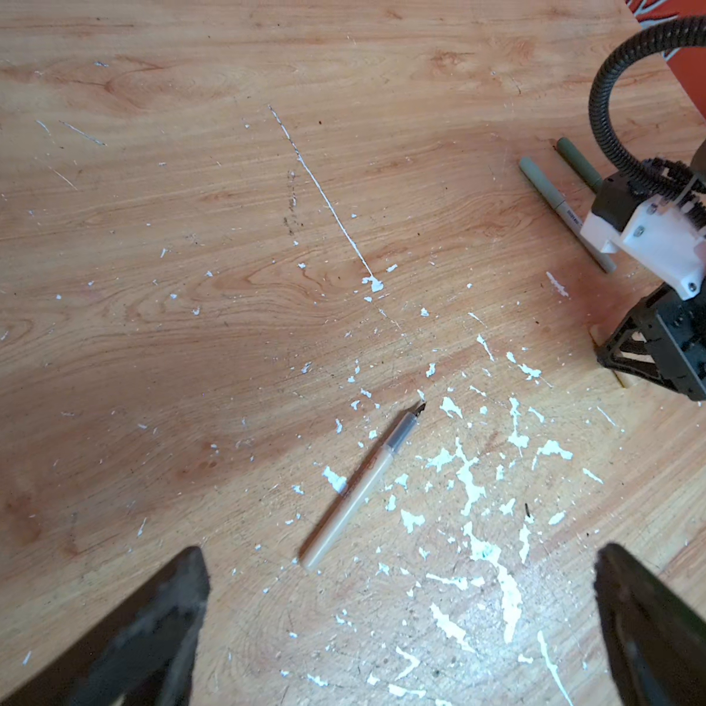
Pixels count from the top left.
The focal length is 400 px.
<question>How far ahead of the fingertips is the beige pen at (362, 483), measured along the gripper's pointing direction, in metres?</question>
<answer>The beige pen at (362, 483): 0.130 m.</answer>
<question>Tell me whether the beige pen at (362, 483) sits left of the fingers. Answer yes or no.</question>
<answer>Yes.</answer>
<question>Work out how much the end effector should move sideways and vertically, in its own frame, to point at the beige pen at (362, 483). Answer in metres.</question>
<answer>The gripper should go 0.021 m to the left and 0.106 m down.</answer>
